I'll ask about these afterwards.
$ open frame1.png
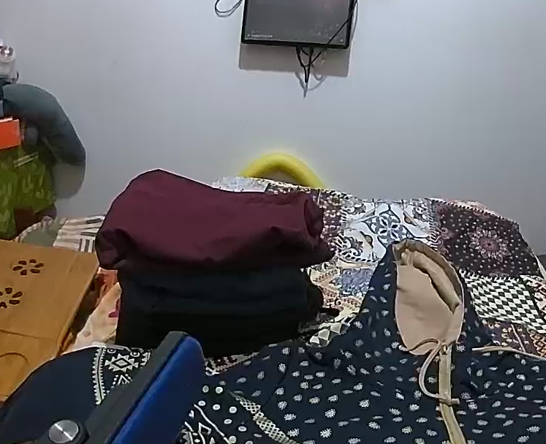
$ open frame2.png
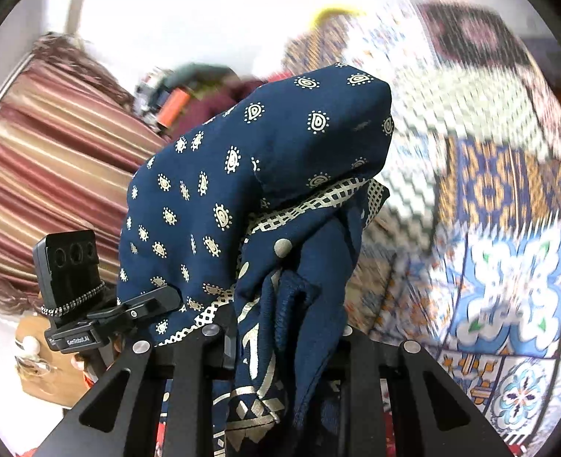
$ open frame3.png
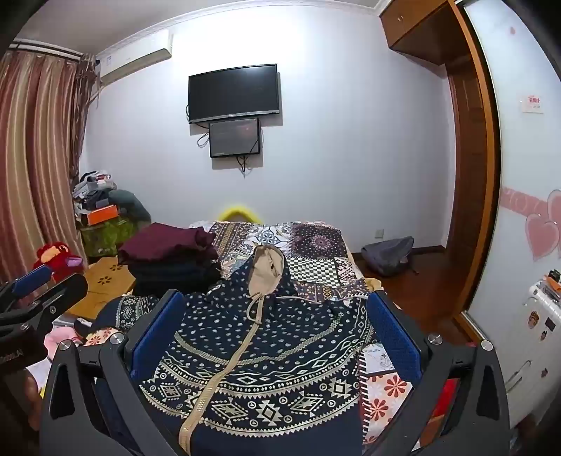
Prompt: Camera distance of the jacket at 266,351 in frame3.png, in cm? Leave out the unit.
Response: 36.0

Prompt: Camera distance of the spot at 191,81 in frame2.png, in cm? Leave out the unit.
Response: 117.5

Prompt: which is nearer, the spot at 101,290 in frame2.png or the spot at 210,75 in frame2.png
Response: spot at 101,290 in frame2.png

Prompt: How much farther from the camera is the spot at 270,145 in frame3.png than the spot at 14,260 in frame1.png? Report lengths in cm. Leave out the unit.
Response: 67.5

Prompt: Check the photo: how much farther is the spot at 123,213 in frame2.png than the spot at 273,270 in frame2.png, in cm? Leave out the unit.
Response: 127.3

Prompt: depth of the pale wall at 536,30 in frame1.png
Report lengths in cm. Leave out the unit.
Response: 146.1

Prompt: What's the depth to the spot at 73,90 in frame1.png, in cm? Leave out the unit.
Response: 174.6

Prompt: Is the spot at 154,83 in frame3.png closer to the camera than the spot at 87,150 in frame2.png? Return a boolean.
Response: False

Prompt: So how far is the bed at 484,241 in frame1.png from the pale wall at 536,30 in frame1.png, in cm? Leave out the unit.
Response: 112.9

